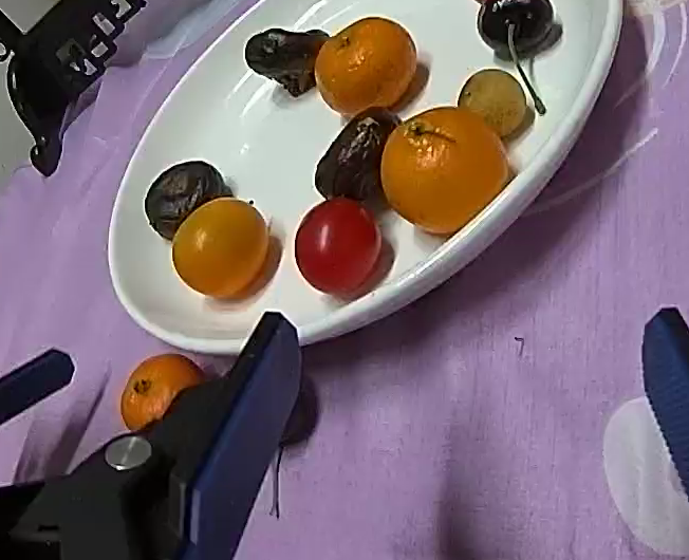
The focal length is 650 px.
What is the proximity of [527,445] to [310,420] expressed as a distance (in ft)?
0.263

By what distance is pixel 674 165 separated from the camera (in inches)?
7.11

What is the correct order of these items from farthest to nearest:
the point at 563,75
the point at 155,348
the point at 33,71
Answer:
the point at 33,71 → the point at 155,348 → the point at 563,75

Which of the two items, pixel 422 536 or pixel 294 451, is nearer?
pixel 422 536

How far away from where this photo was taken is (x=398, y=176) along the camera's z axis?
199 mm

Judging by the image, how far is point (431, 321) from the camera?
0.211 m

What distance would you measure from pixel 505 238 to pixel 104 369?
212 mm

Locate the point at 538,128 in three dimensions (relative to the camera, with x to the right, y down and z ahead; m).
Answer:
(0.067, -0.052, 0.215)

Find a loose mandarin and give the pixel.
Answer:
[160,389]

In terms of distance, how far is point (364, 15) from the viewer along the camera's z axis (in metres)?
0.334

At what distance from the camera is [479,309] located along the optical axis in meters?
0.202

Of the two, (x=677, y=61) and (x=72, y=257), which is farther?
(x=72, y=257)

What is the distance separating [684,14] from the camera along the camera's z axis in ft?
0.678

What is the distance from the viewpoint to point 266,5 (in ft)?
1.174

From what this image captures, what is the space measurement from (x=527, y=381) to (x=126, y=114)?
43.1 centimetres

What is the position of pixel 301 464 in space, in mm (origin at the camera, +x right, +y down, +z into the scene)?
(-16, 62, 214)

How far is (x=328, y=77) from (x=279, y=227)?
0.067 meters

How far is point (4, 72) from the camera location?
1331mm
